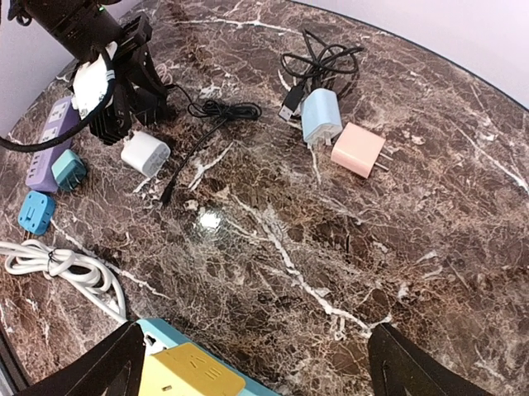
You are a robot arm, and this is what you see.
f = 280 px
Prompt: Shifting my gaze from the white charger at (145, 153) to the plug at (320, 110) in this shot, do my eyes move left or right?
Response: right

Prompt: Which sideways error, right or left from the camera's view, does the gripper have when the plug is the reference?
Response: left

Prompt: If the white charger were shoved to the right across the picture, would it head toward the edge or the middle?
Response: the middle

